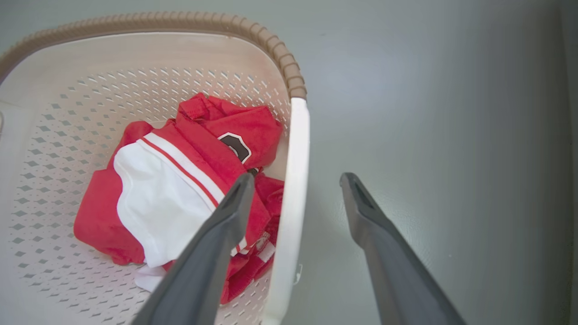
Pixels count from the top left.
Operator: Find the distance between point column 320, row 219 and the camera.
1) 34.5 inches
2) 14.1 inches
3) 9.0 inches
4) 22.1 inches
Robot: 3
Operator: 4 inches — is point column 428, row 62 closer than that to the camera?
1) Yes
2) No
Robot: 2
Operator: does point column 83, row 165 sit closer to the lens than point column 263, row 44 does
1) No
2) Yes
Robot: 1
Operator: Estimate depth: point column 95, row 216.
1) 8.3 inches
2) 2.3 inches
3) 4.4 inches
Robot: 1
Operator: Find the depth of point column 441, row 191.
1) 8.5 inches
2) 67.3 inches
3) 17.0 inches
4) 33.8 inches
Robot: 1
